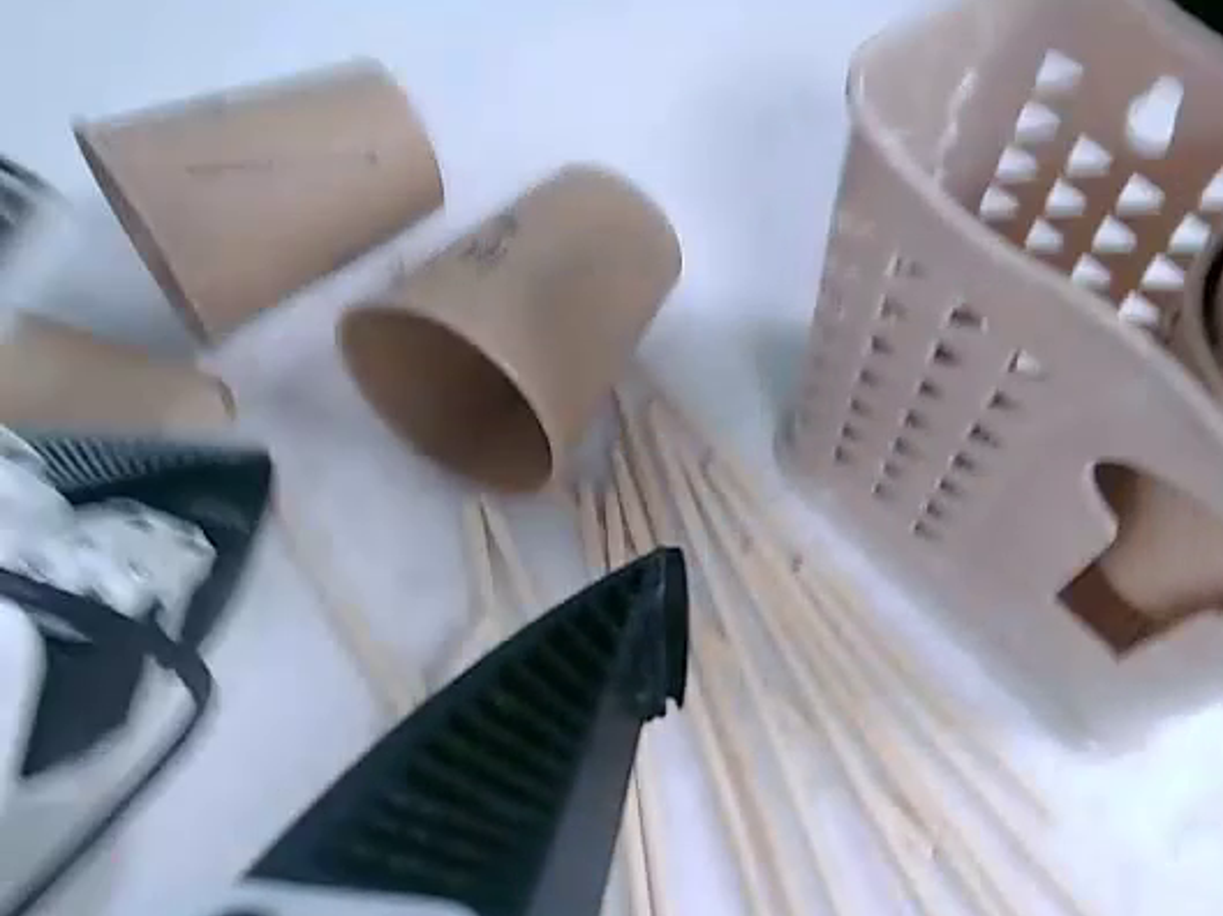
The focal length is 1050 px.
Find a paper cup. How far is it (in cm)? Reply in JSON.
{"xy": [525, 350], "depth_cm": 26.8}
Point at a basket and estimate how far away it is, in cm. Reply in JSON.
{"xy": [1050, 387], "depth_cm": 20.1}
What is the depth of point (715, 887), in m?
0.285
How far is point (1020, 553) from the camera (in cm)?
25.9
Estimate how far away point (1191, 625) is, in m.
0.227
